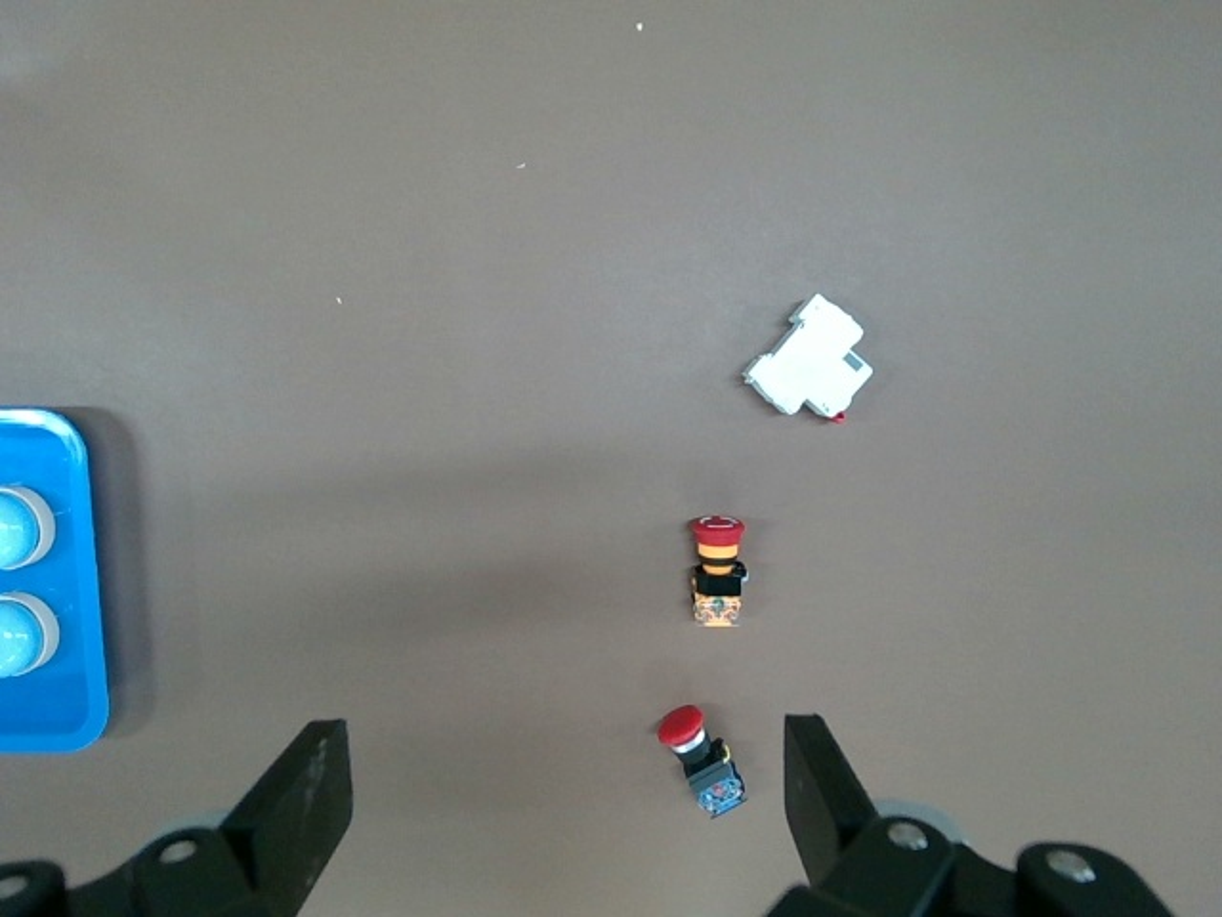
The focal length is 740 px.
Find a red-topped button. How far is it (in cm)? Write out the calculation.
Location: (680, 726)
Edges: (660, 736), (701, 716)
Apparent size = sqrt((701 - 660)^2 + (736 - 716)^2) = 46 px
Physical size ≈ 3.5 cm
Distance = focal length * physical size / apparent size = 740 * 3.5 / 46 = 56.3 cm
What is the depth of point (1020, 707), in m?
0.573
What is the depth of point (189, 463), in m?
0.565
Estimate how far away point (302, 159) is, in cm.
53.7
